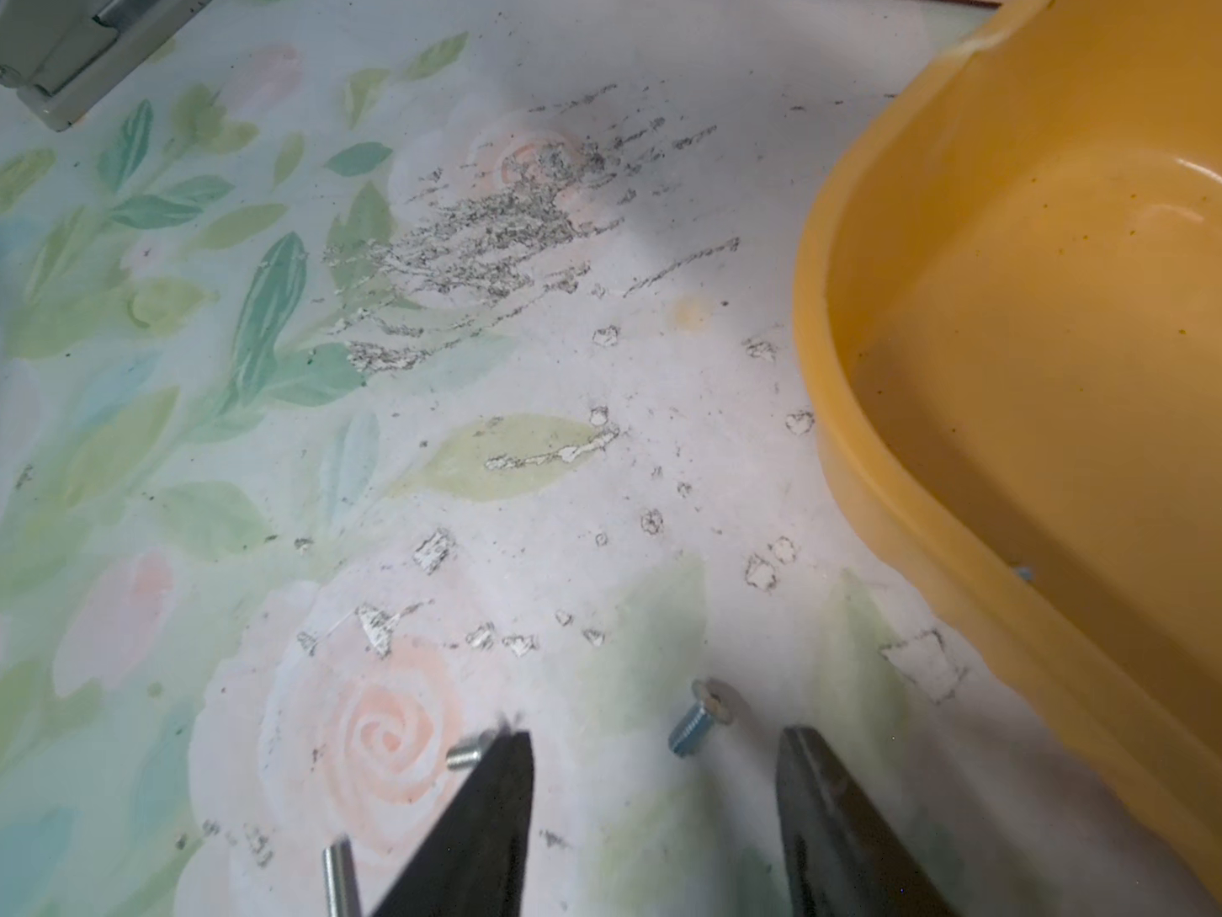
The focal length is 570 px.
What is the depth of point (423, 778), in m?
0.14
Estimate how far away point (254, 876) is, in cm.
14.0
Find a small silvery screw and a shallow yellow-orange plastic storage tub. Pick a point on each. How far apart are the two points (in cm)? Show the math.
Small silvery screw: at (708, 711), depth: about 13.5 cm
Shallow yellow-orange plastic storage tub: at (1100, 409), depth: about 14.5 cm
Gap in the image plane: about 12.2 cm
Depth gap = 14.5 - 13.5 = 1.0 cm
Straight-line distance = sqrt(gap in the image plane^2 + depth gap^2) = sqrt(12.2^2 + 1.0^2) = 12.2 cm
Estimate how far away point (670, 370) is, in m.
0.17
